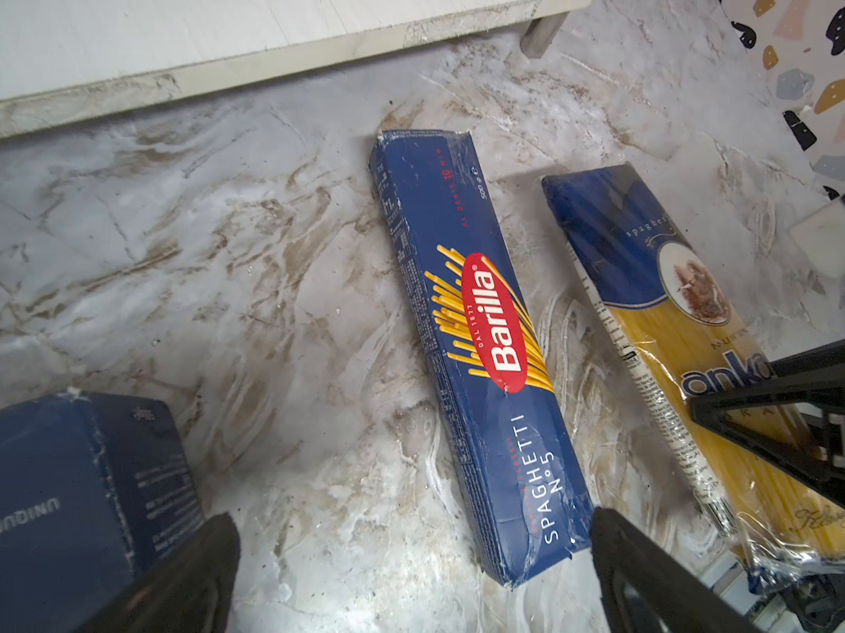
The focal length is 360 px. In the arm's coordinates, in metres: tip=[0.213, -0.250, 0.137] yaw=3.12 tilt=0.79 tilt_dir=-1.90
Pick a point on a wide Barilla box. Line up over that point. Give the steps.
Wide Barilla box: at (519, 471)
Where the gripper would land: (354, 479)
Offset right in the image ≈ 0.087 m
Offset up in the image ≈ 0.004 m
Image right, in the arm's axes = (cos(yaw), sin(yaw)) = (cos(3.12), sin(3.12)) = (-1.000, 0.022)
Image up, in the arm's axes = (-sin(yaw), cos(yaw)) = (-0.022, -1.000)
Move = offset right × image right + offset up × image up = 0.087 × (-1.000, 0.022) + 0.004 × (-0.022, -1.000) = (-0.087, -0.002) m
Goal = tip + move = (0.213, -0.250) + (-0.087, -0.002) = (0.126, -0.252) m
Distance to move = √((-0.087)² + (-0.002)²) = 0.087 m
Already lined up (within 0.02 m)? 0.087 ≥ 0.02, so no
